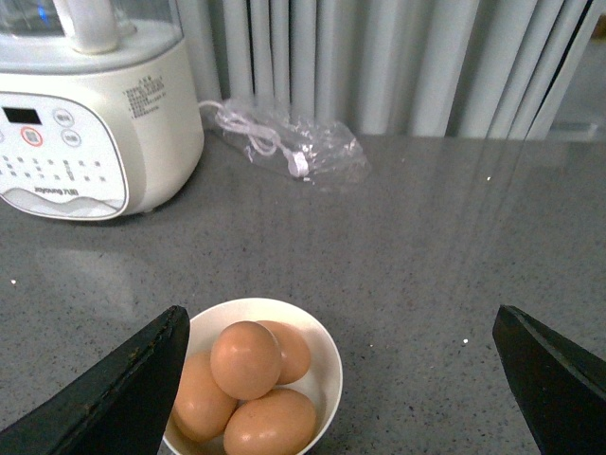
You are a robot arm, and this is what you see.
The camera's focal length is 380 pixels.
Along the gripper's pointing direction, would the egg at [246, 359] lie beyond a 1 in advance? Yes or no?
yes
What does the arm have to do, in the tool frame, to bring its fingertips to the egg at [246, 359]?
Move 4.0 cm left, 9.4 cm down and 6.8 cm forward.
